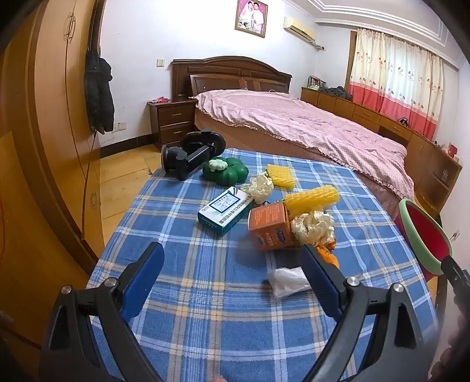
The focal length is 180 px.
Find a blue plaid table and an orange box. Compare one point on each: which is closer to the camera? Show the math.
Blue plaid table: at (206, 294), depth ≈ 18.3 cm
Orange box: at (269, 226), depth ≈ 21.2 cm
Depths: 18.3 < 21.2
Answer: blue plaid table
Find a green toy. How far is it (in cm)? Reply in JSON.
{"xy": [226, 170], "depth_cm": 35.4}
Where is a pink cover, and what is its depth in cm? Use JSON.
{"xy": [294, 123], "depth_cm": 110.9}
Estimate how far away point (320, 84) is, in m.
2.820
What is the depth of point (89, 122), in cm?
96.5
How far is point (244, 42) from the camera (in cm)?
184.4
